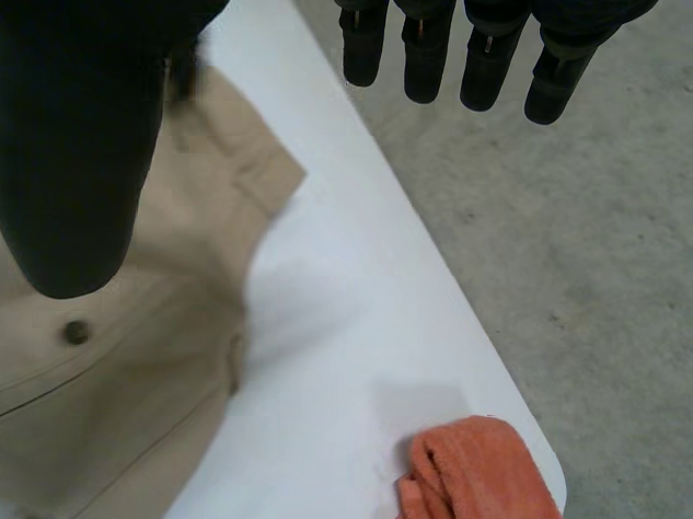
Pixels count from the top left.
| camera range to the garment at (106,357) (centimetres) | 27.9 |
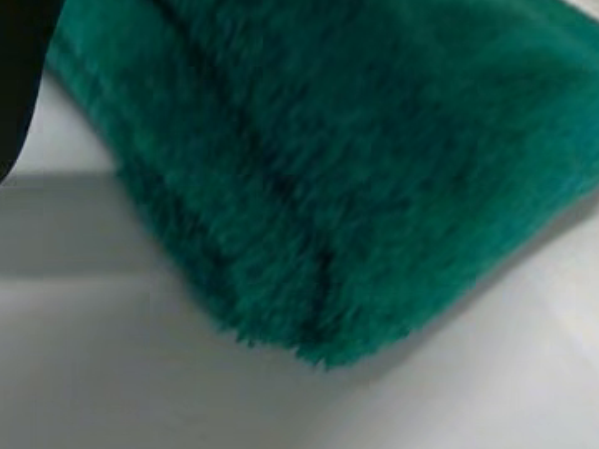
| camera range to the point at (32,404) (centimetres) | 13.5 |
